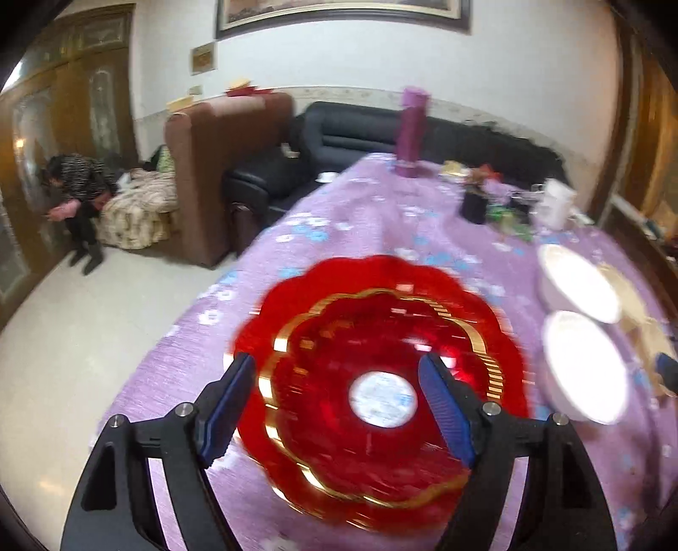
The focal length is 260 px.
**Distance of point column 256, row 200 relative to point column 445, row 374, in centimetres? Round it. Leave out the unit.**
128

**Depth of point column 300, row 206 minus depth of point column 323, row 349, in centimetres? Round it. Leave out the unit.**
19

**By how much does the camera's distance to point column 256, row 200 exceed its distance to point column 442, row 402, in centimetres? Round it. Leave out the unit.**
112

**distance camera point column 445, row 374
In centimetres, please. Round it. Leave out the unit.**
9

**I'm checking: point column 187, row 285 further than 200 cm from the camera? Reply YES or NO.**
NO

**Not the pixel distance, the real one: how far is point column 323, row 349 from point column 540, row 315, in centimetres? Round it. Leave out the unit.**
27

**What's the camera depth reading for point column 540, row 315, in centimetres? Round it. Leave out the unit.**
25

